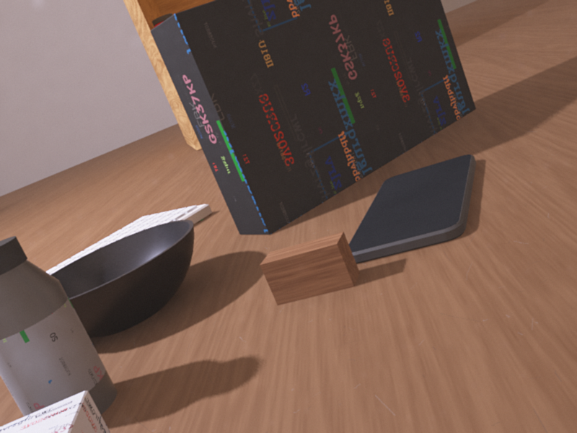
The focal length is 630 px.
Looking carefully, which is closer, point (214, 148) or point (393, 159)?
point (214, 148)

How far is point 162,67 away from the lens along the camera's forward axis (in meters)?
1.49

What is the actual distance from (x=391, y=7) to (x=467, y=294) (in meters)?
0.41

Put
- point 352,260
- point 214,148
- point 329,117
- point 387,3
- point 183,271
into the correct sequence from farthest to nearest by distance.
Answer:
point 387,3 → point 329,117 → point 214,148 → point 183,271 → point 352,260

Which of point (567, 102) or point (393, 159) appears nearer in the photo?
point (567, 102)

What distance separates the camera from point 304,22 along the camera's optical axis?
1.860ft

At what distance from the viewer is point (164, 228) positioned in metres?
0.53

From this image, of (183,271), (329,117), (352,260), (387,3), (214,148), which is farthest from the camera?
(387,3)

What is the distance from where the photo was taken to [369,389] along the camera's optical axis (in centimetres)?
25.6

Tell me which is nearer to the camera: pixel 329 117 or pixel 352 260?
pixel 352 260

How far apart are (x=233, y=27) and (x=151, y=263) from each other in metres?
0.22

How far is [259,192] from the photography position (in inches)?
21.09

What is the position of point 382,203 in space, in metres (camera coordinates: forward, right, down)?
(0.466, 0.070, -0.009)

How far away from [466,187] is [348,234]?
0.09m

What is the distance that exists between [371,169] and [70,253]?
0.46 metres

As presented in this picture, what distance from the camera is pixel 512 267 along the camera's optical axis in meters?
0.31

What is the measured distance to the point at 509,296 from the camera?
0.28m

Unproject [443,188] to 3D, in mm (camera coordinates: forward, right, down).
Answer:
(442, 109, -20)

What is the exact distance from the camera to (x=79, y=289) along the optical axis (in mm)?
517

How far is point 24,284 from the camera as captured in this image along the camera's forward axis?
318mm

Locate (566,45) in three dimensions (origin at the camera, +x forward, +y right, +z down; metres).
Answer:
(0.862, 0.381, -0.234)

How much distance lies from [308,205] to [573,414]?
381 mm

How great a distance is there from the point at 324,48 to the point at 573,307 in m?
0.39
